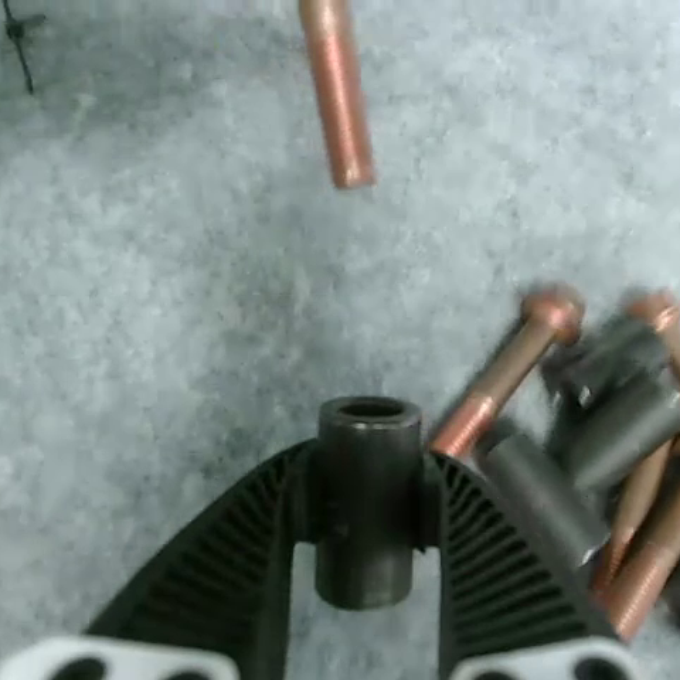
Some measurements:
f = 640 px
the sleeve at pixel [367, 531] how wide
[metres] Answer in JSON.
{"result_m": 0.022}
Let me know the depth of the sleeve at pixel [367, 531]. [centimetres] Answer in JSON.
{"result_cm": 11.3}
